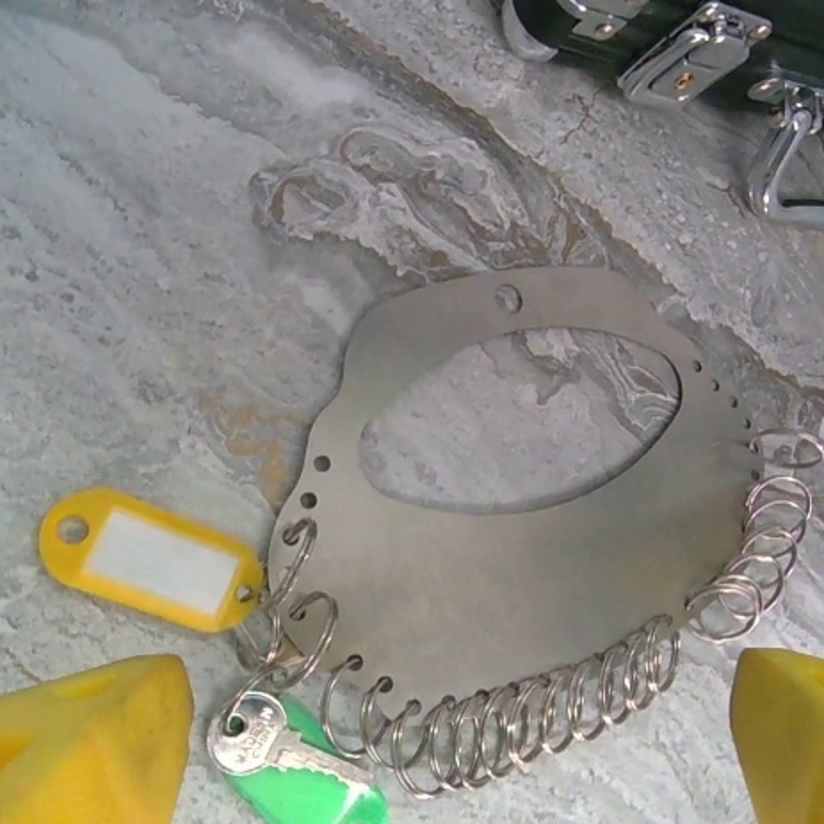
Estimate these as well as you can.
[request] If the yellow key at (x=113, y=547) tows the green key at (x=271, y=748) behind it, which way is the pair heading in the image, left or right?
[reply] left
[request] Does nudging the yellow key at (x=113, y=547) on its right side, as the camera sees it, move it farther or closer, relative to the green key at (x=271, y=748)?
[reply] farther
